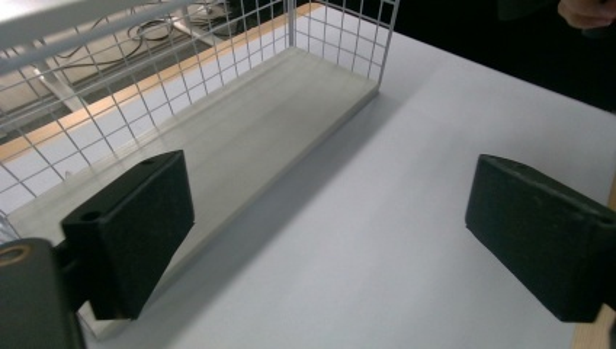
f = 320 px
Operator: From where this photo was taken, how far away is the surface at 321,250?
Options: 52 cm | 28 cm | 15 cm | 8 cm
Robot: 28 cm
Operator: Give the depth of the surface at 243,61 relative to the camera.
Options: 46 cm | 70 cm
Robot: 46 cm
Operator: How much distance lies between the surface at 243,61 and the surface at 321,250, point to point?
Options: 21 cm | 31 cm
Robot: 31 cm
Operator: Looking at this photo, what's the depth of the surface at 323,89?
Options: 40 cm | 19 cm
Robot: 40 cm
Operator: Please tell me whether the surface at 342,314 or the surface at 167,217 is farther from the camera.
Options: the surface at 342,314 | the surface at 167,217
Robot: the surface at 342,314
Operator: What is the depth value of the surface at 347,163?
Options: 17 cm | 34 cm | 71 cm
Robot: 34 cm
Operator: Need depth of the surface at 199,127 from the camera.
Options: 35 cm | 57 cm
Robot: 35 cm
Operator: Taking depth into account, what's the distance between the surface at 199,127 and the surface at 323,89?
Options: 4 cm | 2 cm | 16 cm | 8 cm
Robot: 16 cm
